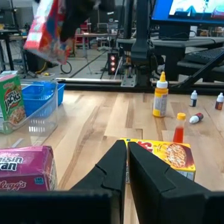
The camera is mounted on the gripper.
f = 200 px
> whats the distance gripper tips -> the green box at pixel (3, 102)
around 42.7 centimeters
